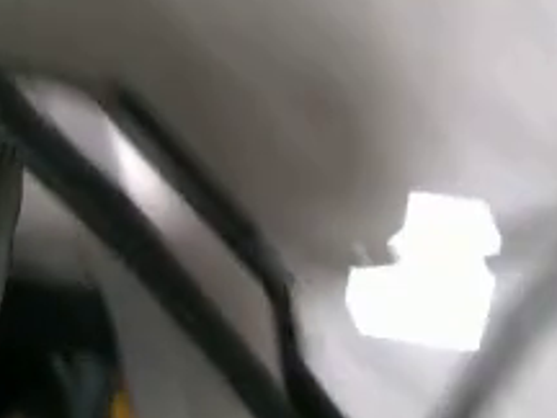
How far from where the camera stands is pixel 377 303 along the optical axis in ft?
2.33

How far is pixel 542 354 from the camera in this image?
0.71 metres

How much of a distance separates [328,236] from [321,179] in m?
0.05

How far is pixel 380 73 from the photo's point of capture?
65.8 cm

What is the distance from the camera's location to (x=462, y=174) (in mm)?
680

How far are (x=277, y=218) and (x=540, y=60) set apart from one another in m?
0.24

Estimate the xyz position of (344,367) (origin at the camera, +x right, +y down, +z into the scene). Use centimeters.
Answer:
(5.6, 13.5, 72.5)

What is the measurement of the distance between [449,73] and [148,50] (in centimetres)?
23.6

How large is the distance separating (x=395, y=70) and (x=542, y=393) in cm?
30.1

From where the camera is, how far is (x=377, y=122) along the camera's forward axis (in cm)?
66.8

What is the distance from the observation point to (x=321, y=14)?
64.5cm

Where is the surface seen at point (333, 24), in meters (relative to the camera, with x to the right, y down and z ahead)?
(0.043, -0.143, 0.648)

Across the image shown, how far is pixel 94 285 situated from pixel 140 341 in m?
0.04

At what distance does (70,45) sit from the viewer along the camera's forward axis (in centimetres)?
65.1

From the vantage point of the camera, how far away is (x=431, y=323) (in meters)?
0.71

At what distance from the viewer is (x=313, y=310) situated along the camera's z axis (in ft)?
2.32

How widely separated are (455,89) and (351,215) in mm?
130

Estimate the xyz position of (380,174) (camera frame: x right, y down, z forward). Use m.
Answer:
(0.082, -0.028, 0.679)
